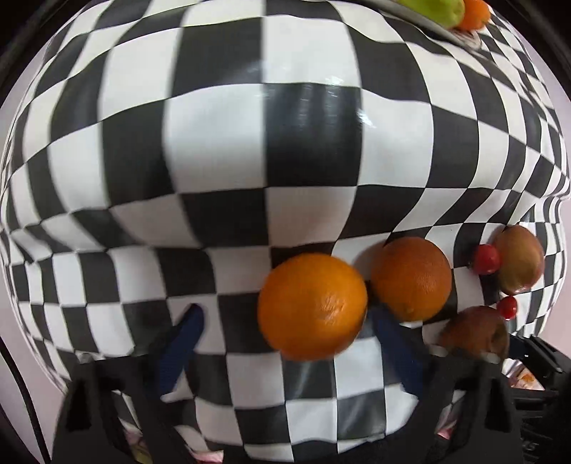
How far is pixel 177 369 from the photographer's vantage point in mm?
77

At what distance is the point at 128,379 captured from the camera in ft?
0.176

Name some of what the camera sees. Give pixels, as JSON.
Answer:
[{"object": "checkered tablecloth", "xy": [249, 160]}, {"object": "darker orange", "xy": [410, 278]}, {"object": "white plate", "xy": [460, 33]}, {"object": "bright orange", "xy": [312, 307]}]

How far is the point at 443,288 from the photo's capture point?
118 millimetres
